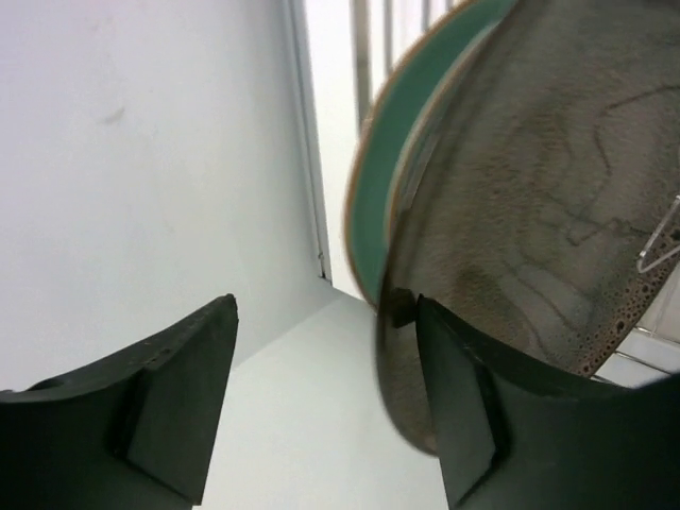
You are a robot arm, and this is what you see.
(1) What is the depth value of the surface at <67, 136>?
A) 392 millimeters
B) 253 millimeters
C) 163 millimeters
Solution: A
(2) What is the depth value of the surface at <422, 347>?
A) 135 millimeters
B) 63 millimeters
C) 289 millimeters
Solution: A
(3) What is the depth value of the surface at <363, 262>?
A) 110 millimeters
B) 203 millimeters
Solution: B
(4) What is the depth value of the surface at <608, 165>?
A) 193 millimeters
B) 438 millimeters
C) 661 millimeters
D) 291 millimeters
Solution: A
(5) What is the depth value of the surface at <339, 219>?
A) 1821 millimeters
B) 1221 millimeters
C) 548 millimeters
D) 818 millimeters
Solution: C
